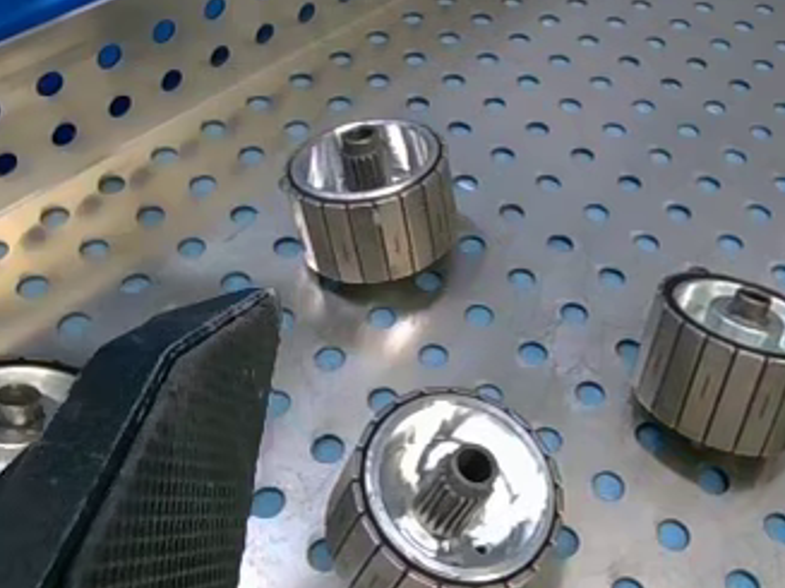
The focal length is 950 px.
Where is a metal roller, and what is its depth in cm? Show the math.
Location: (735, 356)
Edge pixels: (706, 447), (756, 284)
Apparent span = sqrt((756 - 706)^2 + (447 - 284)^2) = 170 px
Physical span ≈ 3.3 cm
Distance = focal length * physical span / apparent span = 950 * 3.3 / 170 = 18.4 cm
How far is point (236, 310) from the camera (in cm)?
9.1
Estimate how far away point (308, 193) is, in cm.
20.1
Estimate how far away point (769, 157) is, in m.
0.263
